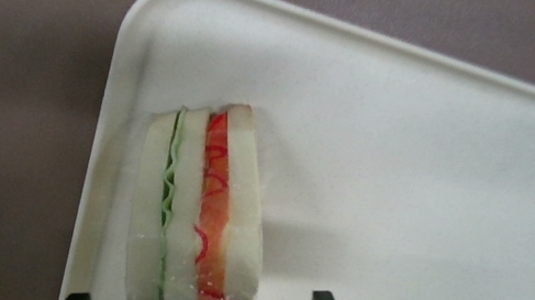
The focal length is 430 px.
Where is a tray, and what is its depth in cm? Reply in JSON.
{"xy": [434, 193], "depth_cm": 21.1}
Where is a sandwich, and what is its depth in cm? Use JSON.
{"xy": [194, 248], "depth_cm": 15.8}
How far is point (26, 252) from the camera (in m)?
0.218
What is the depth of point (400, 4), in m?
0.192
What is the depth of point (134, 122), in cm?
19.9
